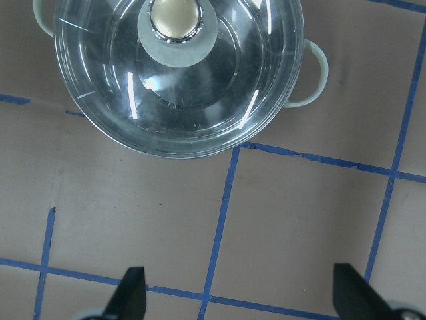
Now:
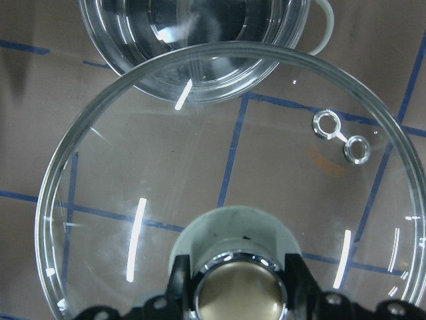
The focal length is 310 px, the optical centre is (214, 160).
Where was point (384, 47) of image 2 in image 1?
[374, 94]
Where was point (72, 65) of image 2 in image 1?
[54, 114]
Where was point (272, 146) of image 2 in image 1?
[267, 195]
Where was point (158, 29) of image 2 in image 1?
[145, 77]
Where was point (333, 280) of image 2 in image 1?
out of view
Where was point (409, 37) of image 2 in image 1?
[397, 84]
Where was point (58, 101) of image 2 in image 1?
[37, 153]
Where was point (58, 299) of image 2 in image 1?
out of view
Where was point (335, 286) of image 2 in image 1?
out of view
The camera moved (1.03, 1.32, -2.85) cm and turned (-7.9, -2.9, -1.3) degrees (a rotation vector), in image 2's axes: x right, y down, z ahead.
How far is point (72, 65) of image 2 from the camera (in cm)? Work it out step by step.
Same point in image 1: (54, 114)
Lens distortion: small
With the camera's turn undone = (54, 114) rotated by (7.9, 2.9, 1.3) degrees = (70, 67)
Disparity in x = 70 − 72 = -2 px, too small to triangulate
Depth by eye ≈ 46.8 cm
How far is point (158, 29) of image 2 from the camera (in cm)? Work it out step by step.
Same point in image 1: (145, 77)
Lens distortion: small
With the camera's turn undone = (145, 77) rotated by (7.9, 2.9, 1.3) degrees = (161, 29)
Disparity in x = 161 − 158 = 3 px, too small to triangulate
Depth by eye ≈ 41.5 cm
